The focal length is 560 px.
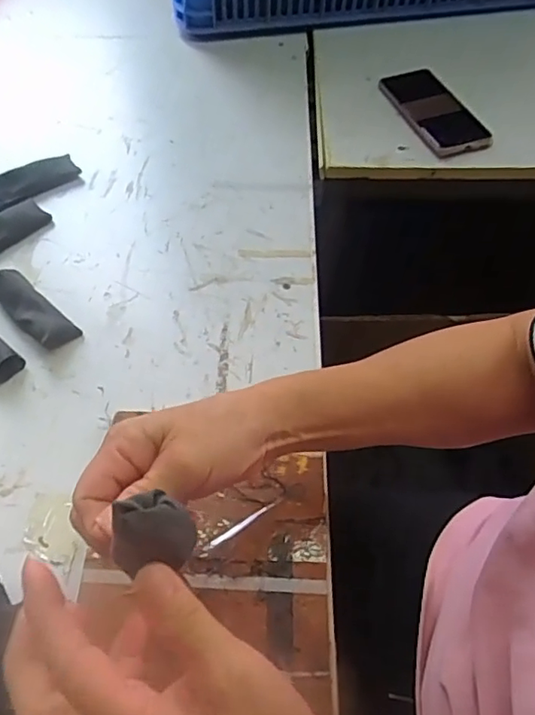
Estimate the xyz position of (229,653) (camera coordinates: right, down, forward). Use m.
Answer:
(-0.014, 0.110, 0.212)

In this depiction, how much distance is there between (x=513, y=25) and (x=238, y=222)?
58.3 cm

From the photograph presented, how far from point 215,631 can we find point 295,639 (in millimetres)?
201

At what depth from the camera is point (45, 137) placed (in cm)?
71.1

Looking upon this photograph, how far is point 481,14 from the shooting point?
0.831 m

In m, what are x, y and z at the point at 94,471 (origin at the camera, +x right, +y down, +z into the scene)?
(-0.087, 0.057, 0.281)

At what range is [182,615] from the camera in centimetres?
21.9

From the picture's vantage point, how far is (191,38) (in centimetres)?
81.5

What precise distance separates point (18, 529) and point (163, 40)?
0.716 m

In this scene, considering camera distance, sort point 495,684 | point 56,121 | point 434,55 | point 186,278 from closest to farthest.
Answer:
point 495,684, point 186,278, point 56,121, point 434,55

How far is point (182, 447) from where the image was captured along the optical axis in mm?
280

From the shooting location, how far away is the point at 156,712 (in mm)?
199

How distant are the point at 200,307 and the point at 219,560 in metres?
0.249

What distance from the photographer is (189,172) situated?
0.667 metres

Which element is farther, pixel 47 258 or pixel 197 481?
pixel 47 258

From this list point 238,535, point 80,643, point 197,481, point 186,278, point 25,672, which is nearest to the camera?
point 80,643

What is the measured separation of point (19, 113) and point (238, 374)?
1.633 feet

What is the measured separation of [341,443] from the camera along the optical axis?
350 mm

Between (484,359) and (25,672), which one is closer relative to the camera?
(25,672)

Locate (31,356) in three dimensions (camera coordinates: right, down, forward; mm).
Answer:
(-223, -1, 523)

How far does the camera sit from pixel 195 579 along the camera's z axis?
0.408 m

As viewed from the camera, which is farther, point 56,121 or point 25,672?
point 56,121

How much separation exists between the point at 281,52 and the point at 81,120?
0.310m
